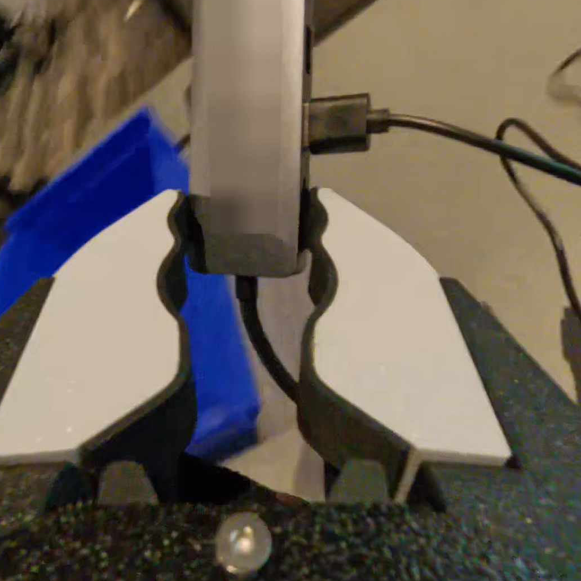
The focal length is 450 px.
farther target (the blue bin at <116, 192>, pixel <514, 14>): blue bin at <116, 192>
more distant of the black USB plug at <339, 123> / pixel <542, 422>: black USB plug at <339, 123>
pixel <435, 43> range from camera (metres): 0.39
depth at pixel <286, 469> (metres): 0.32
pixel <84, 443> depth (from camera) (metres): 0.06
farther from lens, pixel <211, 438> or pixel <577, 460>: pixel <211, 438>
